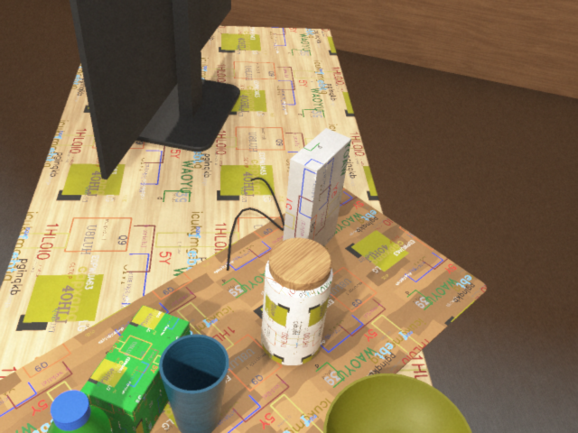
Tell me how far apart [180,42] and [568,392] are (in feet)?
5.065

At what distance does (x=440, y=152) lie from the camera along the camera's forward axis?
267.4 centimetres

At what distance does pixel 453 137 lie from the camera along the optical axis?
276.6cm

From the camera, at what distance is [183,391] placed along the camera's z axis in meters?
0.557

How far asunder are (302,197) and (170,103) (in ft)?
1.496

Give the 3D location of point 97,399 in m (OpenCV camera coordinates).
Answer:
(-0.185, 0.177, 0.578)

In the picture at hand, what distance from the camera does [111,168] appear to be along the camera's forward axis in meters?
0.832

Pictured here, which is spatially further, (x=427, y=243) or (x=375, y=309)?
(x=427, y=243)

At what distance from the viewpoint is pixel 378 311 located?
0.778 meters

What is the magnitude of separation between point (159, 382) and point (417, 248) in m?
0.427

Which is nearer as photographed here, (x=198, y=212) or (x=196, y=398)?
(x=196, y=398)

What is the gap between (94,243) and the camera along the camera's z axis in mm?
836

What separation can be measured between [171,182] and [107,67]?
23.3 centimetres

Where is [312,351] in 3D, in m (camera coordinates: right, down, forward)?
(0.028, 0.158, 0.699)

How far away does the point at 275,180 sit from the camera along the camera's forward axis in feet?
3.167

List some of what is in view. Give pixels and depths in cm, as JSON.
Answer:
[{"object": "box", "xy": [135, 373], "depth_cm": 59.9}, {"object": "monitor", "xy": [145, 72], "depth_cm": 88.3}, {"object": "cup", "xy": [195, 373], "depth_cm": 63.7}, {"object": "jar", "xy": [295, 300], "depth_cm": 62.2}]

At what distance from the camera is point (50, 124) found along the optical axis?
261.4 centimetres

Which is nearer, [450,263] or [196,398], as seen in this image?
[196,398]
